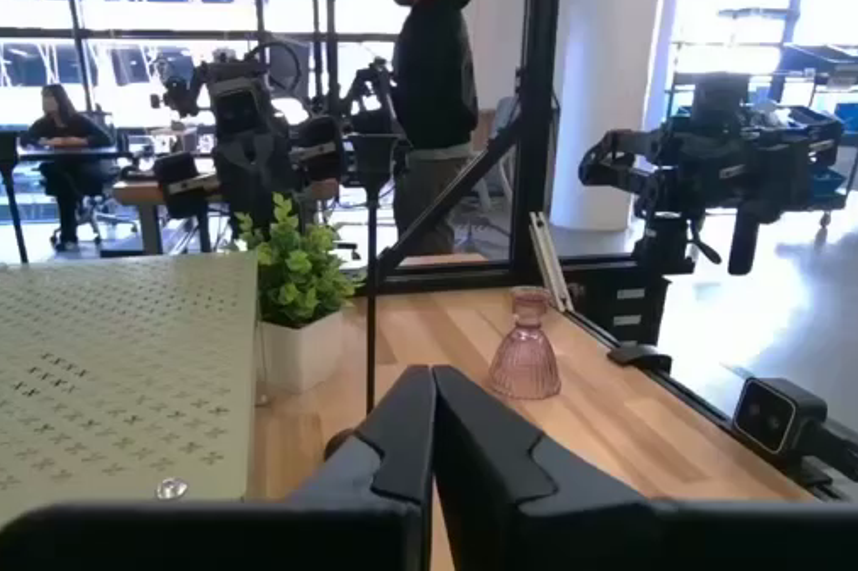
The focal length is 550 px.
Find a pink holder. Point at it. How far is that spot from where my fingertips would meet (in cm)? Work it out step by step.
Where the fingertips would meet: at (434, 395), depth ≈ 11.0 cm
Pink holder: at (524, 348), depth ≈ 51.4 cm
Ahead = object depth − fingertip depth = 51.4 − 11.0 = 40.4 cm
Right of the fingertips ≈ 12.2 cm
Down from the fingertips ≈ 2.7 cm
Distance = √(ahead² + right² + down²) = √(40.4² + 12.2² + 2.7²) = 42.3 cm
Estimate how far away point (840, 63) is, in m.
3.702
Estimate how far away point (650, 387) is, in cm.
52.7
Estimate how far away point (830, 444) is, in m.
0.375
